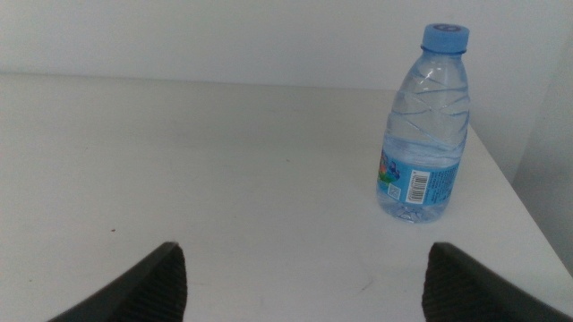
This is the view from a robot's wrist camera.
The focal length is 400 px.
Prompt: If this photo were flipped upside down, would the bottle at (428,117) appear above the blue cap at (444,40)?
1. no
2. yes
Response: 2

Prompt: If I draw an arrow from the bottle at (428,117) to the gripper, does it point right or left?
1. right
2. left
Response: 2

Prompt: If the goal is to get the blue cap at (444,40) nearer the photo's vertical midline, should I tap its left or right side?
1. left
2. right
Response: 2

